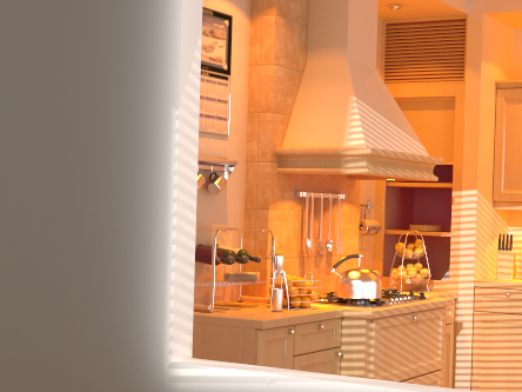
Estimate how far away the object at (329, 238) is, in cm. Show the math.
Opposite edges: (329, 194), (329, 252)
True size ≈ 32.5 cm
Size in the image = 252 - 194 = 58 px
Focal length ≈ 1040 px
Distance = focal length · true size / size in the image = 1040 · 32.5 / 58 = 582.8 cm
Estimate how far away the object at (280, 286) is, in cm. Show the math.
Opposite edges: (276, 253), (279, 311)
True size ≈ 27.2 cm
Size in the image = √((279 - 276)² + (311 - 253)²) = 58 px
Distance = focal length · true size / size in the image = 1040 · 27.2 / 58 = 487.7 cm
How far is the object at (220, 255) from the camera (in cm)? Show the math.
Opposite edges: (195, 252), (249, 259)
True size ≈ 25.7 cm
Size in the image = √((249 - 195)² + (259 - 252)²) = 54 px
Distance = focal length · true size / size in the image = 1040 · 25.7 / 54 = 495.0 cm
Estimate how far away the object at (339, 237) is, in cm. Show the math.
Opposite edges: (341, 194), (340, 253)
True size ≈ 33.8 cm
Size in the image = √((341 - 340)² + (253 - 194)²) = 59 px
Distance = focal length · true size / size in the image = 1040 · 33.8 / 59 = 595.8 cm
